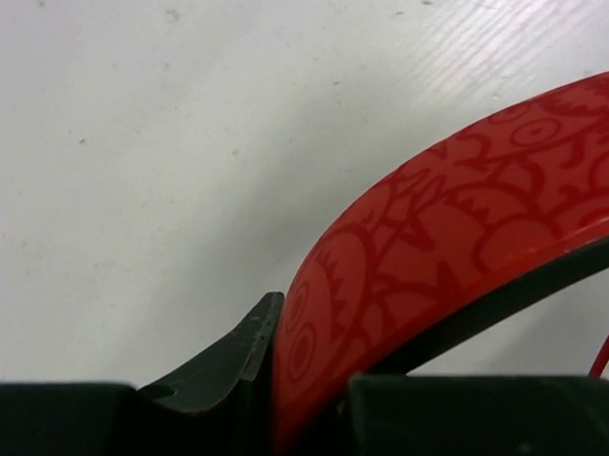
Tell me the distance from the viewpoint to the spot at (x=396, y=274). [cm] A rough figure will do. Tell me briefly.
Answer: The spot at (x=396, y=274) is at a depth of 7 centimeters.
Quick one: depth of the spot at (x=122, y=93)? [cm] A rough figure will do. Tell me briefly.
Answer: Relative to the camera, the spot at (x=122, y=93) sits at a depth of 29 centimeters.
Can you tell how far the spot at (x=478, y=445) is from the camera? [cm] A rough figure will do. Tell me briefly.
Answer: The distance from the camera to the spot at (x=478, y=445) is 3 centimeters.
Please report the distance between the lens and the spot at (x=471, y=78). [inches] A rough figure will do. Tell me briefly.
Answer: In camera coordinates, the spot at (x=471, y=78) has a depth of 10 inches.
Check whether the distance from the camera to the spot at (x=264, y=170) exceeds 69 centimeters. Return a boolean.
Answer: false
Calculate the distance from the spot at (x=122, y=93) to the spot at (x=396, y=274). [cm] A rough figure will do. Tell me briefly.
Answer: The distance of the spot at (x=122, y=93) from the spot at (x=396, y=274) is about 27 centimeters.
